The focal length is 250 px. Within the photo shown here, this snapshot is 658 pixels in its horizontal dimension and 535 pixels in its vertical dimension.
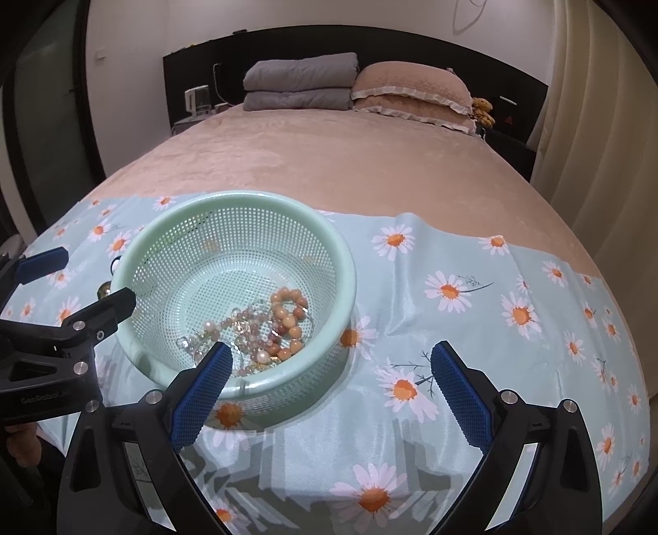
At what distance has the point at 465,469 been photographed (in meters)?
0.14

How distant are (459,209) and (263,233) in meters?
0.36

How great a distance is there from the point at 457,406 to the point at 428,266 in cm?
24.3

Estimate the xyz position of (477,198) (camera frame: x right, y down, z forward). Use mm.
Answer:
(324, -165, 463)

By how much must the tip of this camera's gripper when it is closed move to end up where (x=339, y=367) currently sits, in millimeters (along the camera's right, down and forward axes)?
(9, 47, 88)

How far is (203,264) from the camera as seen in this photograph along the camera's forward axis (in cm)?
27.4

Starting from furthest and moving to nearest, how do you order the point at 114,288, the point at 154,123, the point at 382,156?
the point at 154,123
the point at 382,156
the point at 114,288

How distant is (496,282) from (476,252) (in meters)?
0.06

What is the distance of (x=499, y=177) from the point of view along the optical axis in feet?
1.98

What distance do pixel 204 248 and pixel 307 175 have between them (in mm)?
278

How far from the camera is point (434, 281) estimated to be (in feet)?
0.93

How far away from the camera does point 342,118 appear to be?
3.100 feet

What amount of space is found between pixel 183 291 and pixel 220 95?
1963mm

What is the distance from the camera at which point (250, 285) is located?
0.27 meters

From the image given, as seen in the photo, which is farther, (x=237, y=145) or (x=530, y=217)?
(x=237, y=145)

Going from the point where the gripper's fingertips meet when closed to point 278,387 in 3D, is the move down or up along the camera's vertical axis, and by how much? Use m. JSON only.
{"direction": "down", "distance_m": 0.031}

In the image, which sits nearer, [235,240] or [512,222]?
[235,240]

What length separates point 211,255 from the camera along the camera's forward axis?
27.5 centimetres

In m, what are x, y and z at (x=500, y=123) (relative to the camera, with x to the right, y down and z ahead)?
(1.179, -1.031, 1.205)

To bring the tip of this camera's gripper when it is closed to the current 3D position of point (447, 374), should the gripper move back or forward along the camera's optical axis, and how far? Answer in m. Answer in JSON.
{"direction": "back", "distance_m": 0.040}

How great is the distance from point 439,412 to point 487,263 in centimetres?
22.5

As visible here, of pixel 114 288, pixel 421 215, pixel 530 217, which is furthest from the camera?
pixel 530 217

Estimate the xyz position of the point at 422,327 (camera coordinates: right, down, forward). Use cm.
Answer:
(9.7, 5.5, 24.5)

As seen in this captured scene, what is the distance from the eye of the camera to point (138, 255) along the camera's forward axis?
18.6 cm

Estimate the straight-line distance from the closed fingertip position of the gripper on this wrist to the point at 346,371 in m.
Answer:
0.10

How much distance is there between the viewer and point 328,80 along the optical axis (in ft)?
3.43
